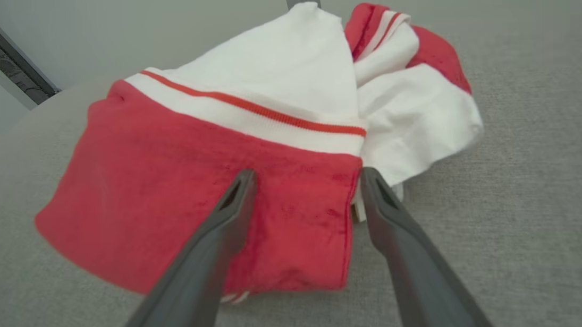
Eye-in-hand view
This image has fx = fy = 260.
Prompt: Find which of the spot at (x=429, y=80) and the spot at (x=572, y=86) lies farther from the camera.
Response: The spot at (x=572, y=86)

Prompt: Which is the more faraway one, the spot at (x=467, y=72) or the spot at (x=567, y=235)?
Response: The spot at (x=467, y=72)

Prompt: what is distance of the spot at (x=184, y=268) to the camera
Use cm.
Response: 7 cm

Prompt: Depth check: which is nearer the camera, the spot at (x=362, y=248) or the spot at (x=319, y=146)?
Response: The spot at (x=319, y=146)

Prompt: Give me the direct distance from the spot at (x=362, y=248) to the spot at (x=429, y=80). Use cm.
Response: 8 cm

